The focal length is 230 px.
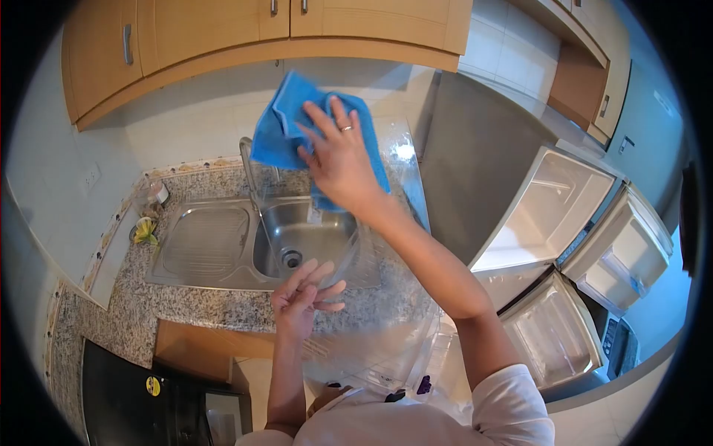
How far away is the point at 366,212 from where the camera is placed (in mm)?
269

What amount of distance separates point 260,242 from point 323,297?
56.6 cm

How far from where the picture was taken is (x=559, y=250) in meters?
0.617

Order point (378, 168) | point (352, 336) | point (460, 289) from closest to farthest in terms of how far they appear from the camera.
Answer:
1. point (460, 289)
2. point (378, 168)
3. point (352, 336)

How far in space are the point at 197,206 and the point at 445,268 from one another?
98.1cm

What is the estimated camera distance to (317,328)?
1.816 feet

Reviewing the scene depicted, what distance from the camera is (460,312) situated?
25.2 centimetres

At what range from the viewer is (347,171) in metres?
0.262

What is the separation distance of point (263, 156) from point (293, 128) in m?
0.054

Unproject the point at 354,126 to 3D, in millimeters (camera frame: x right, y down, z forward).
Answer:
(7, -126, 293)

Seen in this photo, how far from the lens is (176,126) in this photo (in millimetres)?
650

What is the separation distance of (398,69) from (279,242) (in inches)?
31.39

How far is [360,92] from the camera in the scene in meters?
0.725

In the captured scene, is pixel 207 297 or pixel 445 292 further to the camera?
pixel 207 297

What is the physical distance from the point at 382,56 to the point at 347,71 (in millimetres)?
306

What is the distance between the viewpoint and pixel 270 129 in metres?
0.261

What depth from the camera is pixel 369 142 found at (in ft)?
1.009

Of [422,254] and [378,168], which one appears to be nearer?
[422,254]

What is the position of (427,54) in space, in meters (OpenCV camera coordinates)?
(0.171, -0.366, 0.386)

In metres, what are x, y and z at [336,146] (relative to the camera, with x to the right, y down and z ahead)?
(-0.016, -0.085, 0.257)

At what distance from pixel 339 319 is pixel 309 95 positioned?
1.743ft

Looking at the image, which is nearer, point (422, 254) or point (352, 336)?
point (422, 254)

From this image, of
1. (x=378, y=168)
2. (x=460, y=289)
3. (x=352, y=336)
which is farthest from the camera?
(x=352, y=336)
